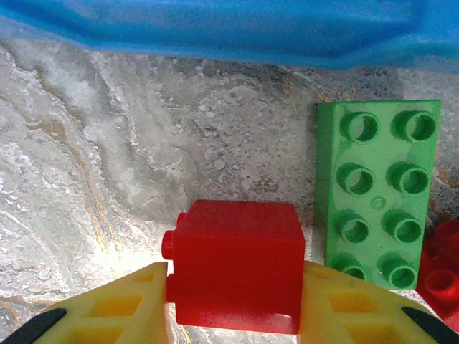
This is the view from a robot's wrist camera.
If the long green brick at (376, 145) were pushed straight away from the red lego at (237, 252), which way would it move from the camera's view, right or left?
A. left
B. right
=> B. right
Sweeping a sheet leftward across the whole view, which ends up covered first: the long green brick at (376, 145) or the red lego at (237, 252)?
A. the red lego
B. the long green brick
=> B. the long green brick
